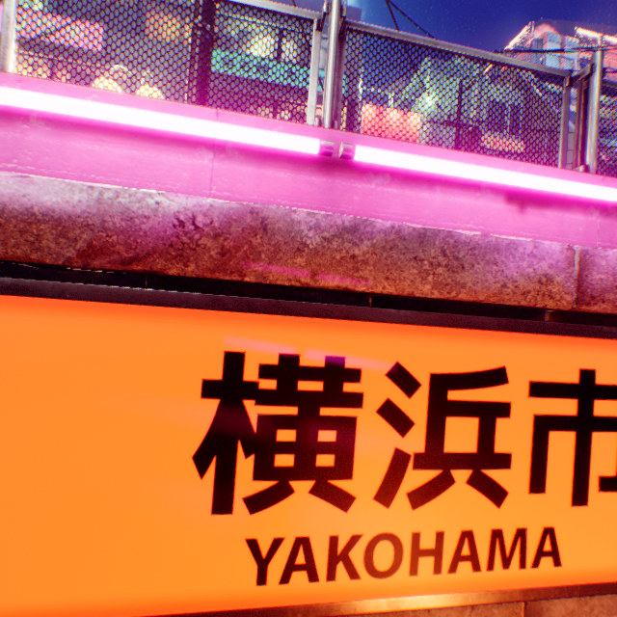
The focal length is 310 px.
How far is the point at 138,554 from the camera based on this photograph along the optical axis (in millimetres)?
1501

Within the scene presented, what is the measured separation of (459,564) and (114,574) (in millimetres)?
1835

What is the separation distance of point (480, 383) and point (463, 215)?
1245mm

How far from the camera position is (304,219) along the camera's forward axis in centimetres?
158

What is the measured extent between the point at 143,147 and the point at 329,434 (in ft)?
6.80

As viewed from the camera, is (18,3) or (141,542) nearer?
(141,542)

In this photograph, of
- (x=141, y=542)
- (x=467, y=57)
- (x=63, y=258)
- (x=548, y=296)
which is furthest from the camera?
(x=467, y=57)

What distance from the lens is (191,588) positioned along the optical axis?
60.6 inches

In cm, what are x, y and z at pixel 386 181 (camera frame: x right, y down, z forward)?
(55, -91, 221)

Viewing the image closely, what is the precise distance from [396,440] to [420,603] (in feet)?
3.07

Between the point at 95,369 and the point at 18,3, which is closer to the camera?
the point at 95,369

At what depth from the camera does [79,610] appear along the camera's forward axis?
1.46 meters

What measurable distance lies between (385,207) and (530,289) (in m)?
1.05

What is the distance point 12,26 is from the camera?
2.28 meters

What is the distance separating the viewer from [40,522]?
143 cm

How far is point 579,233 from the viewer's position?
246cm

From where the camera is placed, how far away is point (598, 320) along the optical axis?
6.75ft

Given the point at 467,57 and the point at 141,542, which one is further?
the point at 467,57

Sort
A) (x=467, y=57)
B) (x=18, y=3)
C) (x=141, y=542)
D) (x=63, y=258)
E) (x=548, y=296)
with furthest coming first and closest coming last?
(x=467, y=57) → (x=18, y=3) → (x=548, y=296) → (x=141, y=542) → (x=63, y=258)

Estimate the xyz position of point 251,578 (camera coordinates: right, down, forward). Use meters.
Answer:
(-0.29, 1.39, 1.59)

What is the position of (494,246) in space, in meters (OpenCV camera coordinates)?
(1.05, -0.35, 1.75)

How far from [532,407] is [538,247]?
952 millimetres

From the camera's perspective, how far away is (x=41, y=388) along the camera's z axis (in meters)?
1.44
